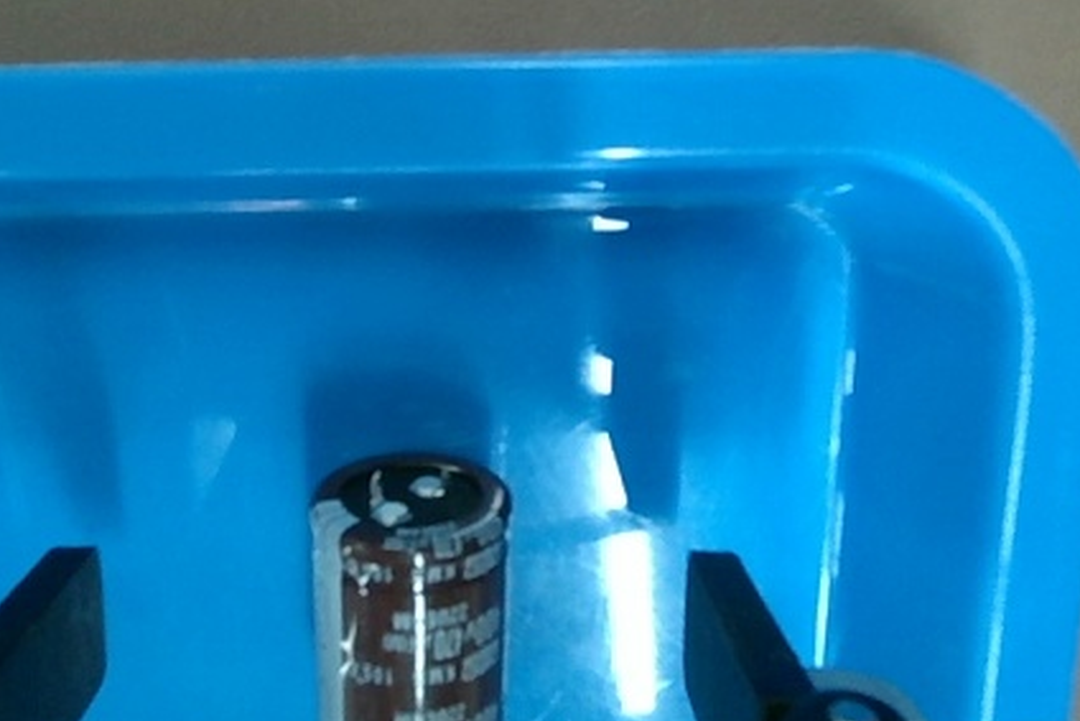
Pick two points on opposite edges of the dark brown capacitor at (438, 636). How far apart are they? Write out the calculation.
Actual size ≈ 2.7 cm
Edges: (319, 636), (505, 636)
Size in the image = 505 − 319 = 186 px
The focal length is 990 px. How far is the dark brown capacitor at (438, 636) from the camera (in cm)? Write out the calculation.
Depth = focal length × actual size / size in the image = 990 × 2.7 / 186 = 14.4 cm
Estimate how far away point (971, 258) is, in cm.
13.1
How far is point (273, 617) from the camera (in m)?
0.170
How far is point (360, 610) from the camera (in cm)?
13.8
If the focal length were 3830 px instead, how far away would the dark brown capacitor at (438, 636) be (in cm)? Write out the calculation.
Depth = focal length × actual size / size in the image = 3830 × 2.7 / 186 = 55.6 cm
